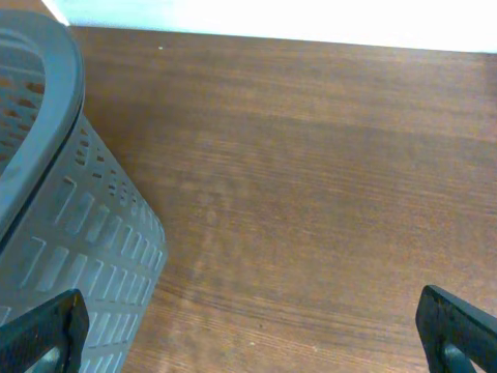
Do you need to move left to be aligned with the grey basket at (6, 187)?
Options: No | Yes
Yes
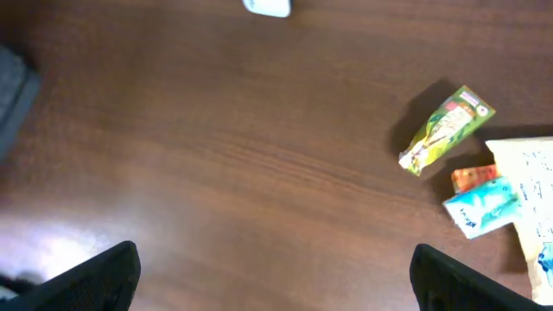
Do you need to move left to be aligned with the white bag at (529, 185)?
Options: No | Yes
No
